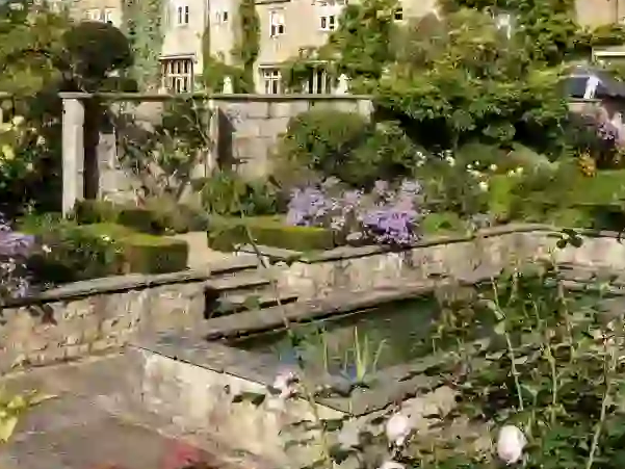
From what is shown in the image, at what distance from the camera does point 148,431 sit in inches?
323

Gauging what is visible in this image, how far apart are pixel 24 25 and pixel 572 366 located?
16547mm

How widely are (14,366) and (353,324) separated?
3.72m

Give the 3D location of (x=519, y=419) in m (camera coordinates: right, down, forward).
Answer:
(0.65, 0.58, 3.35)

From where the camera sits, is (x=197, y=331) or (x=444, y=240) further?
(x=444, y=240)

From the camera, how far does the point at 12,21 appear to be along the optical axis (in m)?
19.7

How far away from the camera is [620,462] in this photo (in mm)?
3252

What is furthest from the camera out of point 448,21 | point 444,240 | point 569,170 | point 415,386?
point 448,21

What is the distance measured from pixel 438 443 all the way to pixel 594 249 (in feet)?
44.4

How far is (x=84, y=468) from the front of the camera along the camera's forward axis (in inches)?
291

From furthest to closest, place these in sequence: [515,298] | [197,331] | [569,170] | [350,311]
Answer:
[569,170] → [350,311] → [197,331] → [515,298]

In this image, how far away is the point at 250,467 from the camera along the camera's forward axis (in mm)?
7081

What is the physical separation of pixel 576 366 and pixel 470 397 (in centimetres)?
41

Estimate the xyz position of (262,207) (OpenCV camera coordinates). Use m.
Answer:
(-0.89, -0.48, 18.85)

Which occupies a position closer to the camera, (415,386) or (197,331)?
(415,386)

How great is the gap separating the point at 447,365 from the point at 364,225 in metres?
10.5

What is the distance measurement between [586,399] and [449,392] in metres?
4.34

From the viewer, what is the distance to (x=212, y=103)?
1937 centimetres

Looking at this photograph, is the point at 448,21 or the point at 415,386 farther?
the point at 448,21

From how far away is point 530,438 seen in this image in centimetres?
334

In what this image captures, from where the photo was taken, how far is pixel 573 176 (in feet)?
73.8

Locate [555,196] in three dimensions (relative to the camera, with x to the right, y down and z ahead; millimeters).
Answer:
(4638, -735, 20256)

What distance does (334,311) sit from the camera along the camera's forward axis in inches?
463
